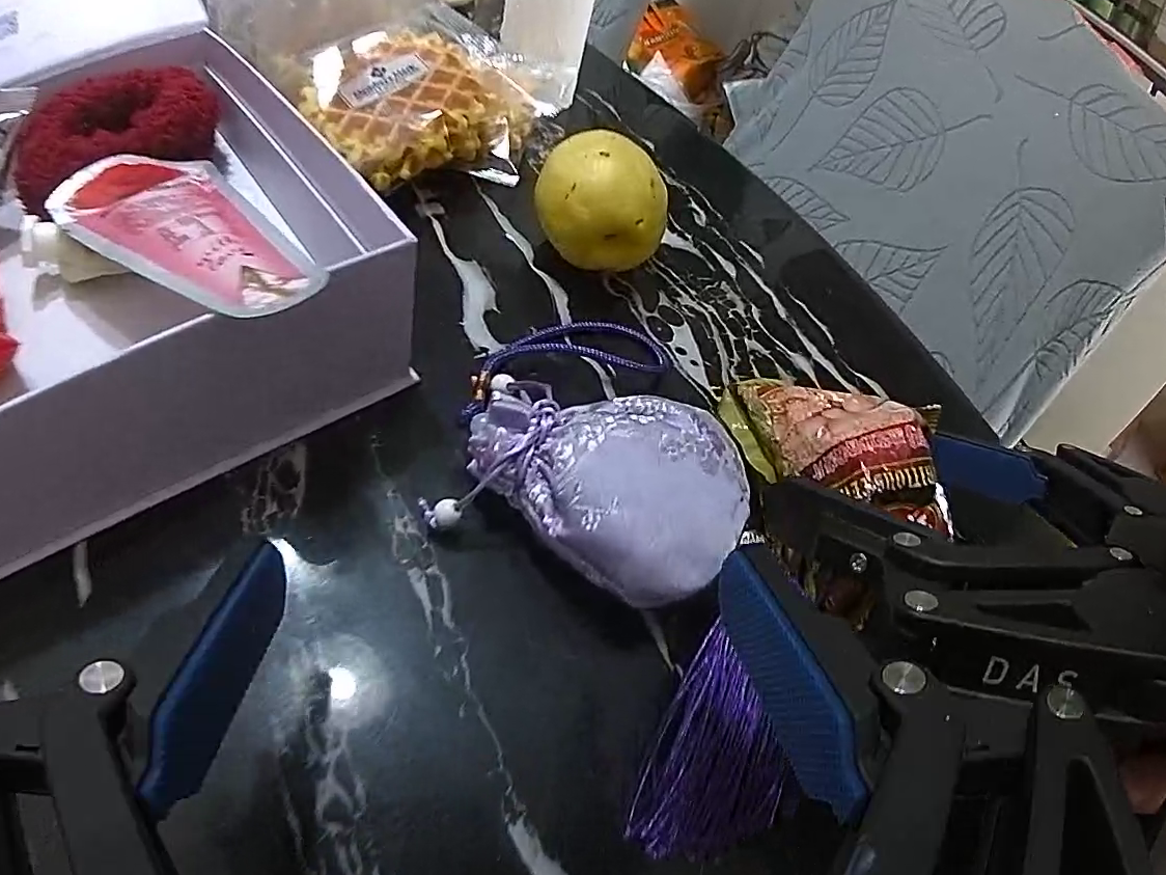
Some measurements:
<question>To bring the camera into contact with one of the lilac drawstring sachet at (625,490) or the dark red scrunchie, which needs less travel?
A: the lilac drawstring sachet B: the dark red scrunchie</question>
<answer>A</answer>
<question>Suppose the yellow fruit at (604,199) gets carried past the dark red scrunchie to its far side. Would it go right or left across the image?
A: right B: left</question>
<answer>B</answer>
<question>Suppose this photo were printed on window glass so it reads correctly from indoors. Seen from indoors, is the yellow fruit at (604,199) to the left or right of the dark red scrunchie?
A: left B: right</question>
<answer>B</answer>
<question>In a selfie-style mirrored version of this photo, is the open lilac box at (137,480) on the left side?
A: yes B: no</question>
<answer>B</answer>
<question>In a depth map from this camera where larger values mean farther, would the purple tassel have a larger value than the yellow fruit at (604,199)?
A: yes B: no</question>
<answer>B</answer>
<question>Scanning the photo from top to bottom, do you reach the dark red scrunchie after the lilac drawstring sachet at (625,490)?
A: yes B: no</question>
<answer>B</answer>
